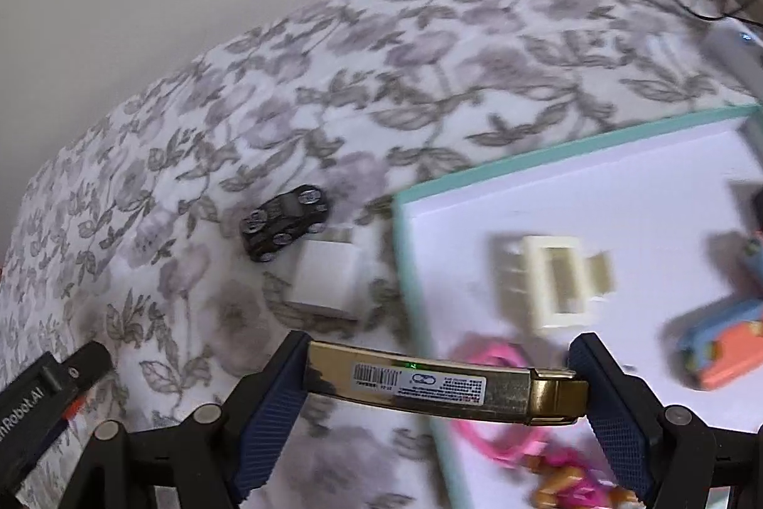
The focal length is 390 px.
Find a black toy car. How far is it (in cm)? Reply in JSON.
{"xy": [293, 214], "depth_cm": 25.3}
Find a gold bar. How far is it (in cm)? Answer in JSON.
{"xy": [349, 373], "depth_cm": 10.0}
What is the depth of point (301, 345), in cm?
10.3
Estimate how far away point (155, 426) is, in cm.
22.1
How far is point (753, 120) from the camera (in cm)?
22.4
